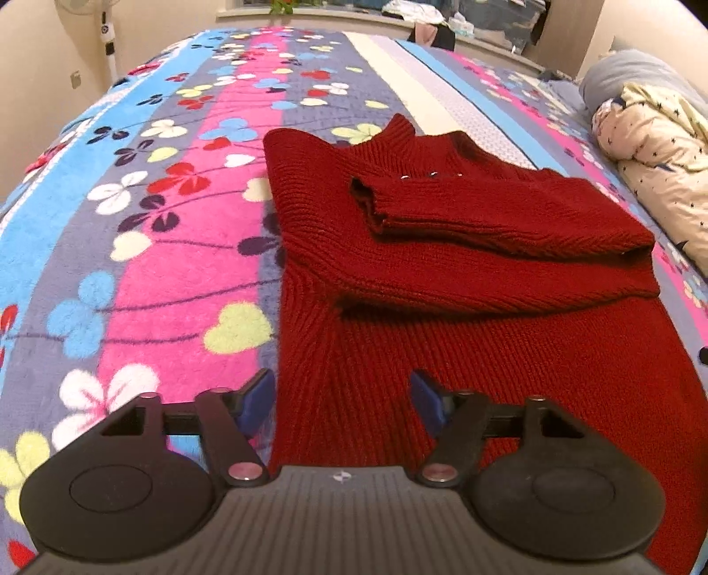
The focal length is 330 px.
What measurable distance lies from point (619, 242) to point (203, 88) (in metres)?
0.667

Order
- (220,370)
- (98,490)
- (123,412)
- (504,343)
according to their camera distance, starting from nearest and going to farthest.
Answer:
(98,490)
(123,412)
(220,370)
(504,343)

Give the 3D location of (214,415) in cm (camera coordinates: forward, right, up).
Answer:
(8.2, -3.6, -3.3)

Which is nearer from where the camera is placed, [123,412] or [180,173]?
[123,412]

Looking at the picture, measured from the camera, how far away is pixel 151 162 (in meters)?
0.309

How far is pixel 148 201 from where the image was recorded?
26.8cm

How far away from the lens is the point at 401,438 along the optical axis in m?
0.164

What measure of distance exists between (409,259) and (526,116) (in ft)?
2.523

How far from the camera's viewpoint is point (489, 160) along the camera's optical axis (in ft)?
1.191

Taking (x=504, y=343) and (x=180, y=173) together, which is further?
(x=180, y=173)

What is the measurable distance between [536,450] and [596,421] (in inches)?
7.58

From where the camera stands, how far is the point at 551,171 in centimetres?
38.2

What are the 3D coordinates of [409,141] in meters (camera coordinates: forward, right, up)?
(0.343, 0.074, 0.177)

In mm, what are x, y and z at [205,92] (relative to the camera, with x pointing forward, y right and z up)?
(451, -239, 351)

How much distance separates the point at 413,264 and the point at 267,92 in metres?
0.432

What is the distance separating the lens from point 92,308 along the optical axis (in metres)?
0.191

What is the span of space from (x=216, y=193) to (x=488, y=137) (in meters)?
0.452

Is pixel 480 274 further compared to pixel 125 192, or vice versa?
pixel 125 192

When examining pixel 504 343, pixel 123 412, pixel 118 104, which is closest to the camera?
pixel 123 412

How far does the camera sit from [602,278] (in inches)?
10.27

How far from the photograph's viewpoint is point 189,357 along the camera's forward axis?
0.611 ft

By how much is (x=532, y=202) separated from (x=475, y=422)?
0.294 m

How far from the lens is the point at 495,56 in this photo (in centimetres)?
144.2
